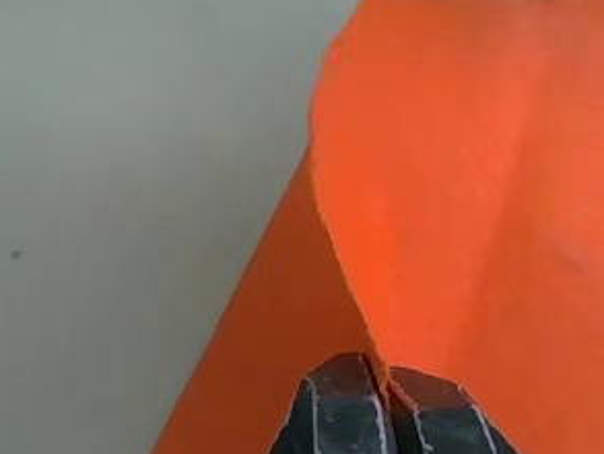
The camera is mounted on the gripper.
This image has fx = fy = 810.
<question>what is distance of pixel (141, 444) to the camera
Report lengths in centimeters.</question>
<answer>12</answer>
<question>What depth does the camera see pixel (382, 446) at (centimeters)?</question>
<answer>7</answer>
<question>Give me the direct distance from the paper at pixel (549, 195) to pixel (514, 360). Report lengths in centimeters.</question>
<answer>4</answer>
